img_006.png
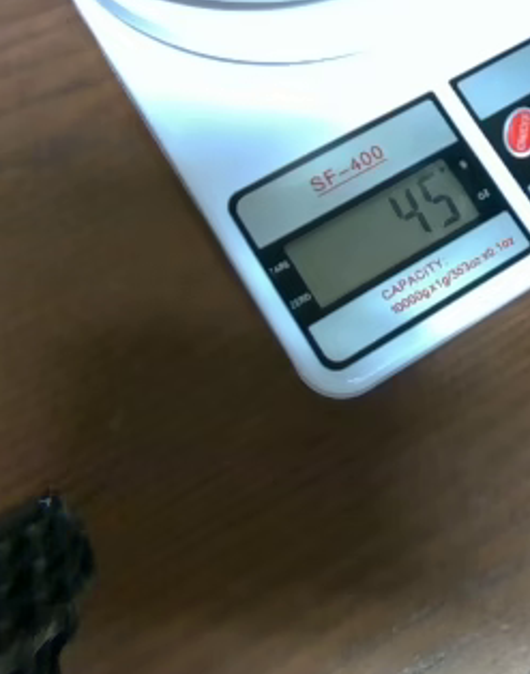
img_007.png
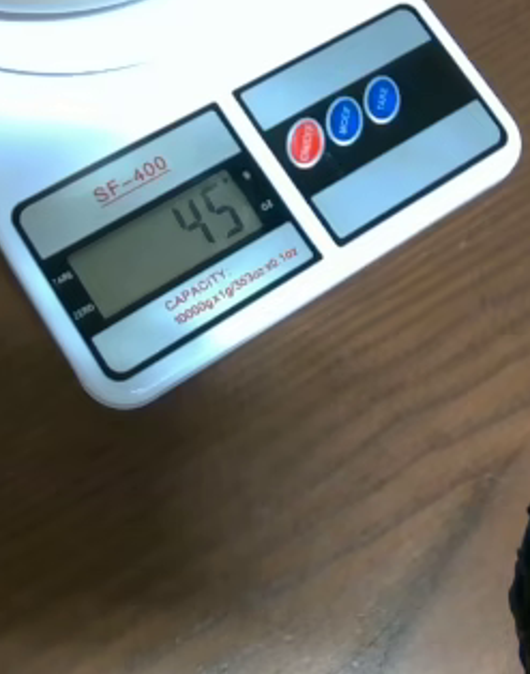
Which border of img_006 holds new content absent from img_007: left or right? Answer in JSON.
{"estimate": "left"}
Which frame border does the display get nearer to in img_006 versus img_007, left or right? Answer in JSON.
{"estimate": "right"}
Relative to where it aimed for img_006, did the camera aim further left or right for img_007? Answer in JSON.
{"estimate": "right"}
